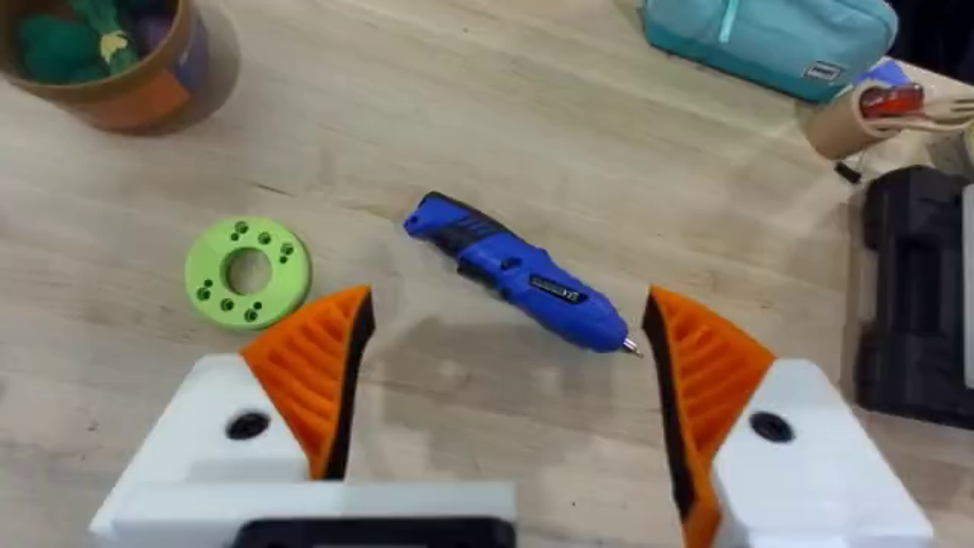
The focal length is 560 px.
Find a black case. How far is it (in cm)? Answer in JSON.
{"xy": [910, 385], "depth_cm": 46.0}
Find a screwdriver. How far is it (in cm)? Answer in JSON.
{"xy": [498, 259], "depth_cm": 44.5}
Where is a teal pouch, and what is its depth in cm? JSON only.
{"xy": [796, 44], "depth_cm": 48.9}
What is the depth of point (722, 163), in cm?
52.6
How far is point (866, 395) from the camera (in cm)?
49.8
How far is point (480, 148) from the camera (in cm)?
49.8
